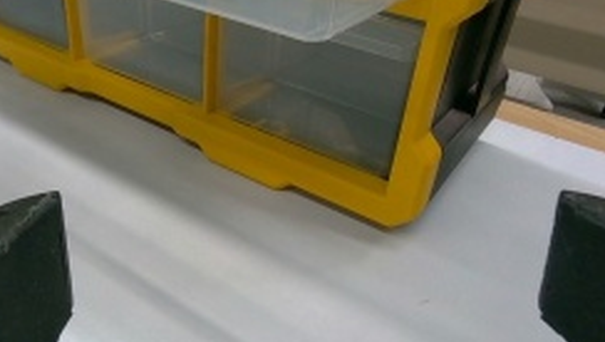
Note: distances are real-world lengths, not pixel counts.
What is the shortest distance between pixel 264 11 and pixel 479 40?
0.484ft

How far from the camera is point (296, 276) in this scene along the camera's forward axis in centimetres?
24.2

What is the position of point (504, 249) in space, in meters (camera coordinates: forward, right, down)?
(0.277, 0.100, 0.039)

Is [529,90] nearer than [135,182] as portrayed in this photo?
No

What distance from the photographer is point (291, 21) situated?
0.164 meters

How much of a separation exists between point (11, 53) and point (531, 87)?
1628 mm

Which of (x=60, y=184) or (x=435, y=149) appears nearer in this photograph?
(x=435, y=149)

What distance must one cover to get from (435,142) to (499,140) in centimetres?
14.9

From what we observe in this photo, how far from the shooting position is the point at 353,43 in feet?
0.793

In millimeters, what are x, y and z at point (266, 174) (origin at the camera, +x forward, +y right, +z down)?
(295, -20, 2)

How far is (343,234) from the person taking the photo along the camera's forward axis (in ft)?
0.892

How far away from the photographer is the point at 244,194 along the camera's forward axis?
0.291 meters

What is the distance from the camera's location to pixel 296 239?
0.869 feet

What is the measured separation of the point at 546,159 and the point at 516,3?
0.376 ft

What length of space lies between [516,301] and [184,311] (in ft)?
0.477

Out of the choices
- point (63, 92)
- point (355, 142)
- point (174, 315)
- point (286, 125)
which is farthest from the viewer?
point (63, 92)

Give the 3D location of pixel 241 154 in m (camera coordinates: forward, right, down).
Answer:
(0.299, -0.034, -0.009)

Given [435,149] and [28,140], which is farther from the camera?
[28,140]

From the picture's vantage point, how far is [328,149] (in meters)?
0.285

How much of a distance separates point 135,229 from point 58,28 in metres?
0.194

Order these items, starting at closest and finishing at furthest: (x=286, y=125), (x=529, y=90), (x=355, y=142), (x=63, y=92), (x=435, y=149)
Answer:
(x=435, y=149), (x=355, y=142), (x=286, y=125), (x=63, y=92), (x=529, y=90)

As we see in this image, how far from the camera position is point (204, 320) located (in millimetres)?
213

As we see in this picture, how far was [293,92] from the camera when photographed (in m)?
0.285
